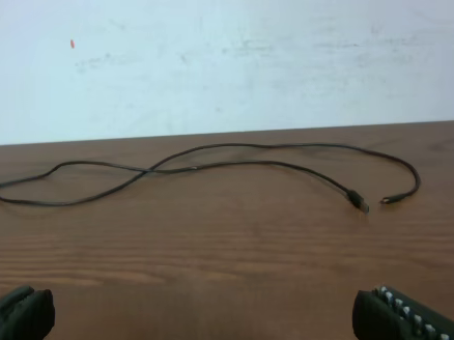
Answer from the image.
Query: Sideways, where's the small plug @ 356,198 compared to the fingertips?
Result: 17.9 cm right.
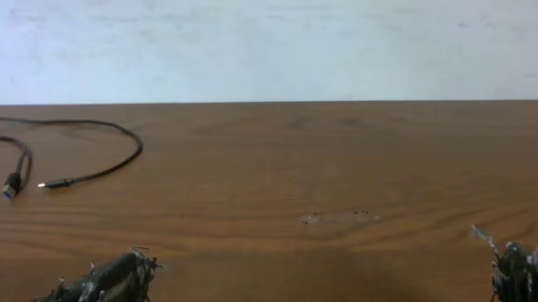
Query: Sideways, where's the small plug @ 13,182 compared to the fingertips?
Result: 33.5 cm left.
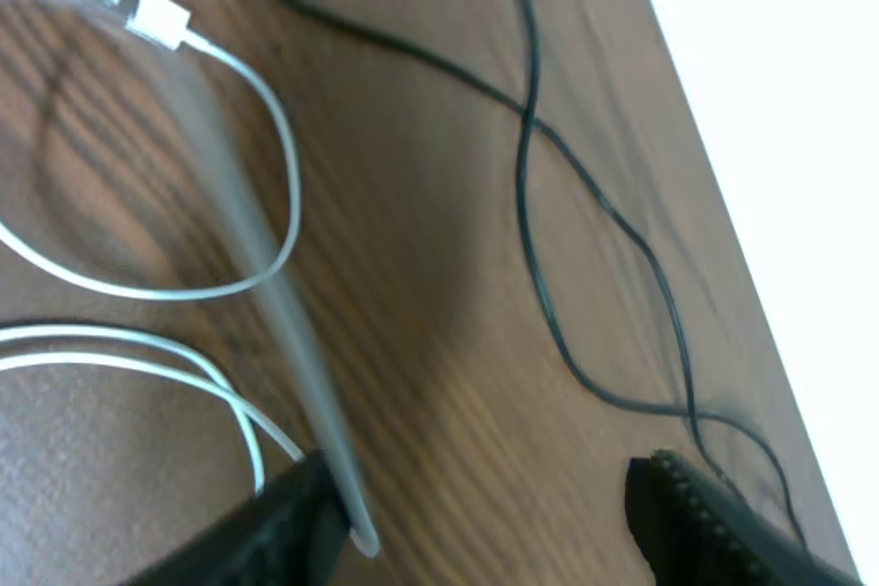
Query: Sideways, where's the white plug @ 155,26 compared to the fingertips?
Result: 11.2 cm left.
